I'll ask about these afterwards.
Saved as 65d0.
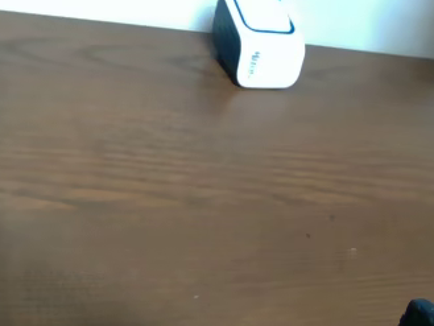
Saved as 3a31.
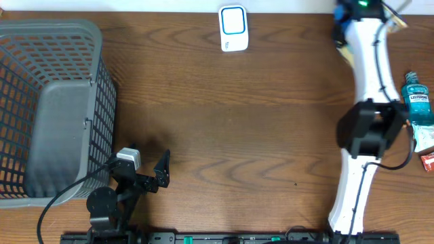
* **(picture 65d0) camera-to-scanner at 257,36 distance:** 48.4 cm
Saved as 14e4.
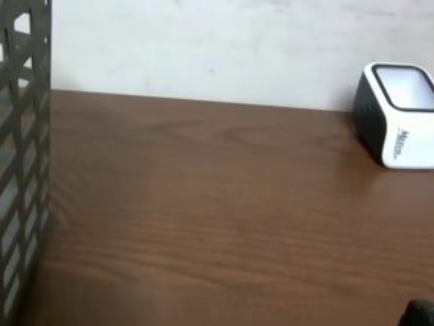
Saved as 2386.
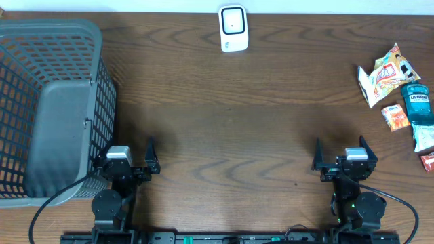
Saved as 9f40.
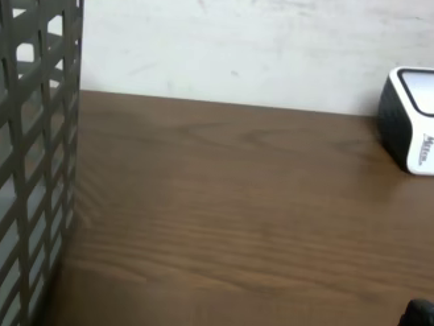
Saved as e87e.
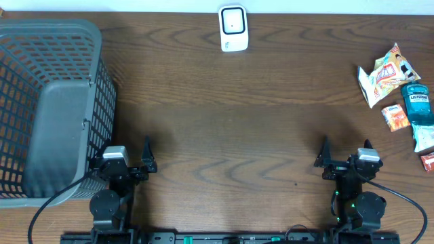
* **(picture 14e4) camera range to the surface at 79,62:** 57.2 cm
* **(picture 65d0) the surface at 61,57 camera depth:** 46.4 cm
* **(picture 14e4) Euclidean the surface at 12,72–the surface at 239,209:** 25.5 cm
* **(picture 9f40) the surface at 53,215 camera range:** 23.8 cm
